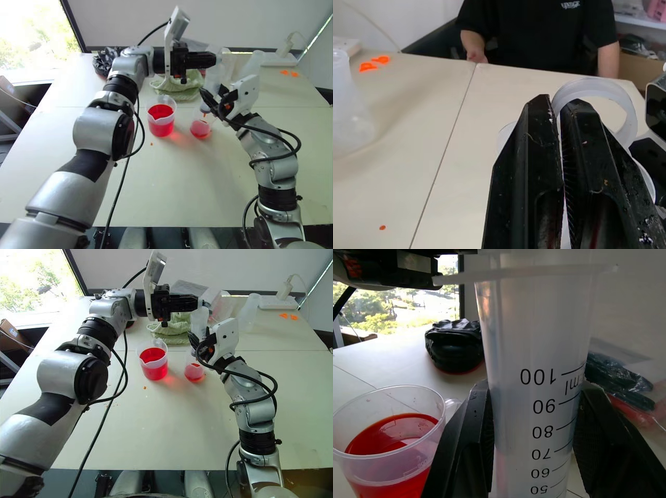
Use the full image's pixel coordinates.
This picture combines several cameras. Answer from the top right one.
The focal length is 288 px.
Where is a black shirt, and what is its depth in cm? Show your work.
Pixel: (538, 1)
Edges: (458, 16), (611, 5)
Span in the image = √((611 - 458)² + (16 - 5)²) = 153 px
True span ≈ 53.3 cm
Depth = focal length × true span / span in the image = 288 × 53.3 / 153 = 100.3 cm
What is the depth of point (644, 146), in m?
0.181
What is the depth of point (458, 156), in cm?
41.4
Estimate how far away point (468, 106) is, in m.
0.528
